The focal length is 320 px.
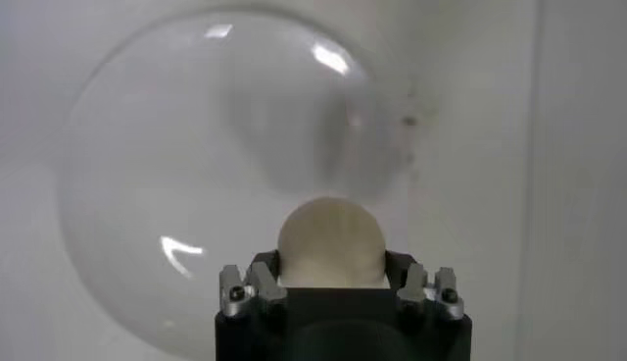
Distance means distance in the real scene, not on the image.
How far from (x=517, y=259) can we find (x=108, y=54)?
0.458 meters

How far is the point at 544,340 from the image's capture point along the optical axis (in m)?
0.339

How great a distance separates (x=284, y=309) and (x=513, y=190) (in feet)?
1.014

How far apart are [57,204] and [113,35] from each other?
157 mm

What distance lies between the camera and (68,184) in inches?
10.64

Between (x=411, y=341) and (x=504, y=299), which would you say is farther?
(x=504, y=299)

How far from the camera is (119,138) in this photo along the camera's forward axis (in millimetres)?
280

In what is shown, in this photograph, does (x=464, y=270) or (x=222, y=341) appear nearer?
(x=222, y=341)

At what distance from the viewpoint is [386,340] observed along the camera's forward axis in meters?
0.127

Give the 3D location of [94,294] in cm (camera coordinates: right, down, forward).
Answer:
(-20.1, 10.2, 28.7)

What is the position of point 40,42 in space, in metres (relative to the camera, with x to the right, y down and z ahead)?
(-0.237, -0.119, 0.273)

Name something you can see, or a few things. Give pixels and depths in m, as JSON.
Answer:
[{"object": "baozi", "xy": [330, 242], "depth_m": 0.209}, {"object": "plate", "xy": [147, 176], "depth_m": 0.289}]

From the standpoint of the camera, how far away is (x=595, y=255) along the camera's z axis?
0.313 m

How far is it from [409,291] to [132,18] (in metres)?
0.316

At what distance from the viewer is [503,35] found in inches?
13.31

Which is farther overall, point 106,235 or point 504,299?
point 504,299

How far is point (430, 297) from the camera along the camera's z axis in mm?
162

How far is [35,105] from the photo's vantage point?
274mm
